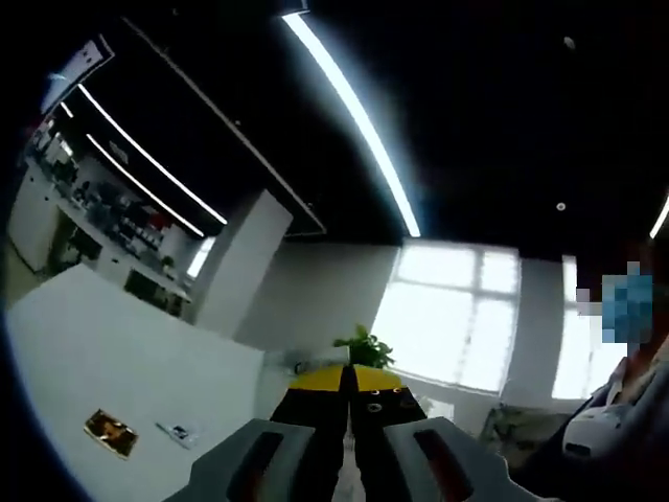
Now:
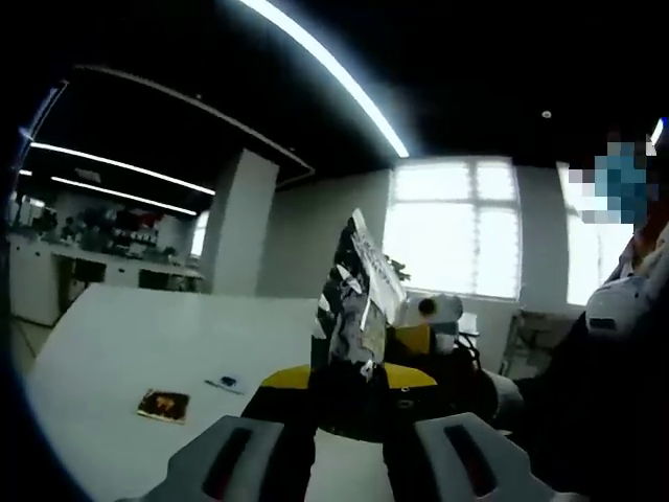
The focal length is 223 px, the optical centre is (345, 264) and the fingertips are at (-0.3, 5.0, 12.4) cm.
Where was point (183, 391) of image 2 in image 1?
[131, 426]
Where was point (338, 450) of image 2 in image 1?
out of view
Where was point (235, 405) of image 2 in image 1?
[182, 458]
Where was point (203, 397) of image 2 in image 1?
[150, 440]
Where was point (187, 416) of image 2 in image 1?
[131, 454]
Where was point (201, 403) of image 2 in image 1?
[147, 446]
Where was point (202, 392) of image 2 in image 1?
[150, 434]
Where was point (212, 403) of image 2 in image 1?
[159, 449]
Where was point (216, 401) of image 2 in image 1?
[164, 448]
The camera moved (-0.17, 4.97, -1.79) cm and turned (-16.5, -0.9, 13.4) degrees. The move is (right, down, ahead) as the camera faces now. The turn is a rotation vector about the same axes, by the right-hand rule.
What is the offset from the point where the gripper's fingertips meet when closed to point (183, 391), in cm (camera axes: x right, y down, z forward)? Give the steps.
Same point in image 1: (131, 426)
Lens distortion: too large to triangulate
Estimated depth ≈ 19.9 cm
Right of the camera ≈ -21.4 cm
Down from the camera ≈ 16.9 cm
Offset = (right, down, depth) − fingertips = (-21.4, 16.9, 19.9) − (-0.3, 5.0, 12.4) = (-21.1, 11.9, 7.5) cm
Between the fingers? no
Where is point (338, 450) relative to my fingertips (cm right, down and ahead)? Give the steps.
Same point in image 1: out of view, so can't triangulate
Estimated depth ≈ 17.3 cm
Right of the camera ≈ -0.7 cm
Down from the camera ≈ 19.5 cm
Offset = (right, down, depth) − fingertips = (-0.7, 19.5, 17.3) − (-0.3, 5.0, 12.4) = (-0.4, 14.5, 4.9) cm
Between the fingers? no
